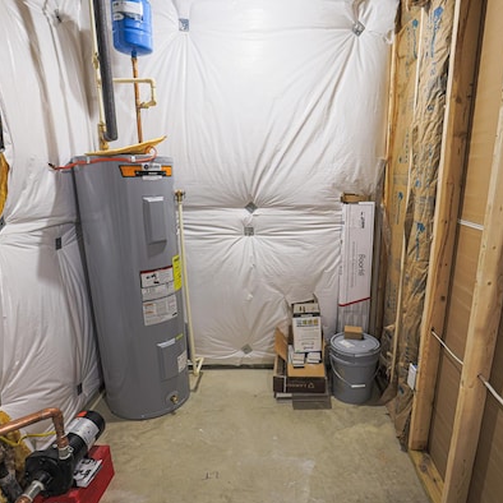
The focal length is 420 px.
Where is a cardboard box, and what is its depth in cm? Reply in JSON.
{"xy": [355, 264], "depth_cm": 260.6}
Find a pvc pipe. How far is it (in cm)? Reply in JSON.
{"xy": [187, 289], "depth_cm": 263.2}
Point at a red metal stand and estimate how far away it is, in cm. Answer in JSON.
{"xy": [77, 495], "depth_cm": 166.1}
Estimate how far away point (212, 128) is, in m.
2.449
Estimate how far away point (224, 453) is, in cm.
203.9
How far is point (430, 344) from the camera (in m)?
1.863
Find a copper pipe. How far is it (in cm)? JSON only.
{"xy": [26, 423], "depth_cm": 154.1}
